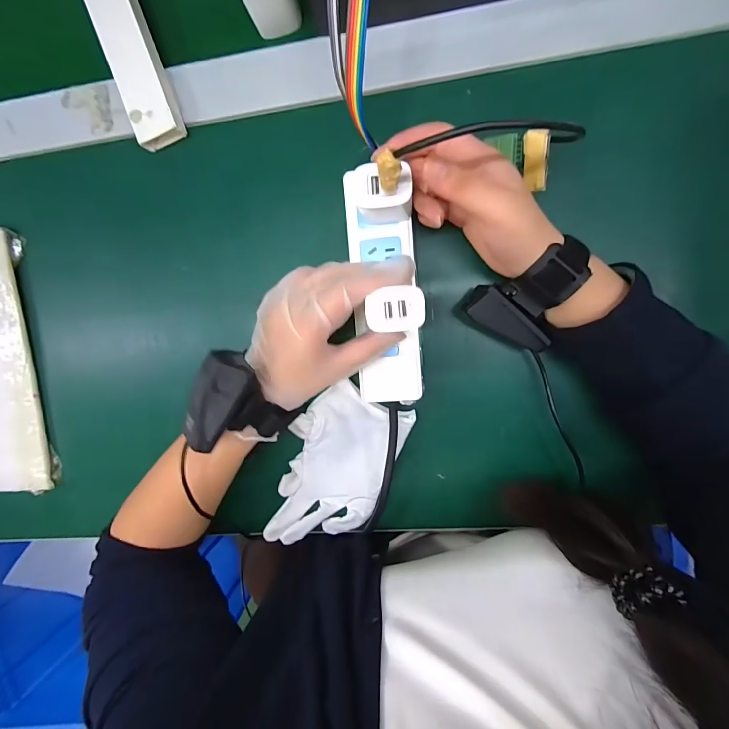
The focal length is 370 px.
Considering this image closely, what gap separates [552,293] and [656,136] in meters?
0.211

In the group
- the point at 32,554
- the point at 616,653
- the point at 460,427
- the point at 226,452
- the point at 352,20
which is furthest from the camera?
the point at 32,554

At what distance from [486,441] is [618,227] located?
258 millimetres

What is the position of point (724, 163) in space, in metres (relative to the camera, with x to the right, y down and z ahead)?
(0.312, -0.174, 0.321)

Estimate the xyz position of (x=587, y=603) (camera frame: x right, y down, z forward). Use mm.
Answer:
(133, 143, 221)

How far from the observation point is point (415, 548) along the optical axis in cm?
38.2

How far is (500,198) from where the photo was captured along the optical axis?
0.234 meters

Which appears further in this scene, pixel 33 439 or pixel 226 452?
pixel 33 439

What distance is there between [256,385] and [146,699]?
0.625ft

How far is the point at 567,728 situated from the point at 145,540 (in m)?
0.306

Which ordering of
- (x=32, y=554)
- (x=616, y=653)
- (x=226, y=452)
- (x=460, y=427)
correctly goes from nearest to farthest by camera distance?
(x=616, y=653)
(x=226, y=452)
(x=460, y=427)
(x=32, y=554)

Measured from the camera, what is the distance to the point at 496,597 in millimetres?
246

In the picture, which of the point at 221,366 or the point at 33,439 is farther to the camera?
the point at 33,439

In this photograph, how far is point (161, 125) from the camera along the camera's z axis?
12.86 inches

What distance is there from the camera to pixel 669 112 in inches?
12.69

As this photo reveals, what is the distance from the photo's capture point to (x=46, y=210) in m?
0.365

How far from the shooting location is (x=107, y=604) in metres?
0.279

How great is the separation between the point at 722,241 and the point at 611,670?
0.363 meters

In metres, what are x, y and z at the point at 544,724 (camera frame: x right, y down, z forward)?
(0.085, 0.170, 0.175)

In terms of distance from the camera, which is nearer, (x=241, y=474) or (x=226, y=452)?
(x=226, y=452)

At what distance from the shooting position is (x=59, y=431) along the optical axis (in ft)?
1.309

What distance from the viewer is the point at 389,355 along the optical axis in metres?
0.317

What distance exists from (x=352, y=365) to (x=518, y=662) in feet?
0.664
